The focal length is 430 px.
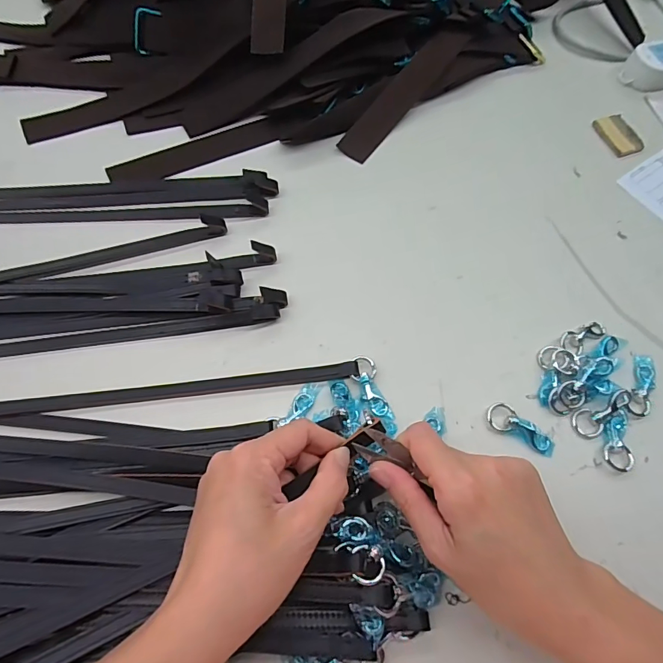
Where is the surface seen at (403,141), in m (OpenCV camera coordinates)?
(0.079, -0.210, 0.477)

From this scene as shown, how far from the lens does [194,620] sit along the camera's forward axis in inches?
7.89

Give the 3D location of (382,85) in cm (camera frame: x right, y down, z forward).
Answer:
(5.6, -26.9, 47.3)

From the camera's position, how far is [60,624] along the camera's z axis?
0.823ft

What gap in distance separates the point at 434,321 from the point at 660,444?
0.650 feet

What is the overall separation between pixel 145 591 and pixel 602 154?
1.925 feet

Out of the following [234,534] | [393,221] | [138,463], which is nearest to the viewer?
[234,534]

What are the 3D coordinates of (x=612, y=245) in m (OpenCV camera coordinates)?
(0.279, -0.086, 0.429)

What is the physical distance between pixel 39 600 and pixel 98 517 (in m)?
0.051

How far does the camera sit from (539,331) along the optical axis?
1.242 feet

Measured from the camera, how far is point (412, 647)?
27.2 centimetres

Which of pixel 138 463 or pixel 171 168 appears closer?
pixel 138 463

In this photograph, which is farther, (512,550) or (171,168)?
(171,168)

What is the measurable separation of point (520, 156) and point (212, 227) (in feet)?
1.138

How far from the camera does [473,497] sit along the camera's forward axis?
0.235 m

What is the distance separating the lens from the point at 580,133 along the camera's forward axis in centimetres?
49.7

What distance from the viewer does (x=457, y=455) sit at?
251 millimetres

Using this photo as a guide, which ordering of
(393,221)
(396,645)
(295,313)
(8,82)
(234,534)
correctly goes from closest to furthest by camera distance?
(234,534) < (396,645) < (295,313) < (393,221) < (8,82)

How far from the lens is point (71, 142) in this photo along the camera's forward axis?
0.447m

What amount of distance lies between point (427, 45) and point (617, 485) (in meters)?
0.479

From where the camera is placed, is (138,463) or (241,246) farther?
(241,246)

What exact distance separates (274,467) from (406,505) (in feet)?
0.279

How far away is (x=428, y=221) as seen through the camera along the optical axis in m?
0.431
